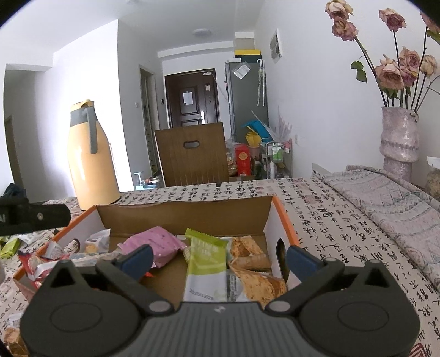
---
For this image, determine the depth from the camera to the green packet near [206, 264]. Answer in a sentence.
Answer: The green packet near [206, 264] sits 0.203 m from the camera.
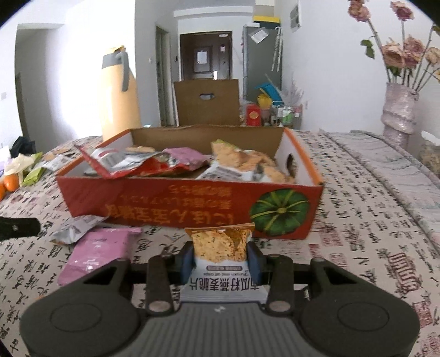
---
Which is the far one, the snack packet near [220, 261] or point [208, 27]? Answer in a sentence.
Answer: In terms of distance to the camera, between the snack packet near [220, 261] and point [208, 27] the larger belongs to point [208, 27].
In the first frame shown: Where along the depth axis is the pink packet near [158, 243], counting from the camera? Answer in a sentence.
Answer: The pink packet near [158, 243] lies at roughly 0.282 m from the camera.
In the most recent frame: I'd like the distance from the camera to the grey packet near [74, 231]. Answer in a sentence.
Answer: The camera is separated from the grey packet near [74, 231] by 0.184 m.
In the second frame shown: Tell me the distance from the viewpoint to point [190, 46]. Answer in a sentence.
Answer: The range from the camera to point [190, 46] is 3.723 m.
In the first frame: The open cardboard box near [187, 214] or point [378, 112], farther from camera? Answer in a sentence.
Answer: When the open cardboard box near [187, 214] and point [378, 112] are compared by camera distance, the farther is point [378, 112].
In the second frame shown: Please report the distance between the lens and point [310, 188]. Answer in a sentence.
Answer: Point [310, 188] appears at a camera distance of 0.174 m.
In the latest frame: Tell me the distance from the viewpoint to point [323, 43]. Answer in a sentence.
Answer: Point [323, 43] has a depth from the camera of 1.053 m.
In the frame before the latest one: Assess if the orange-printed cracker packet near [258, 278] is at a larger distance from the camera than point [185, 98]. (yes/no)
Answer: no
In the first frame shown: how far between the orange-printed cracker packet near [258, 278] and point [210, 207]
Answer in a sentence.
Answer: The segment joining the orange-printed cracker packet near [258, 278] and point [210, 207] has a length of 0.161 m.
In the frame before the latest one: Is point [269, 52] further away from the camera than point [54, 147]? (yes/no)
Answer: no
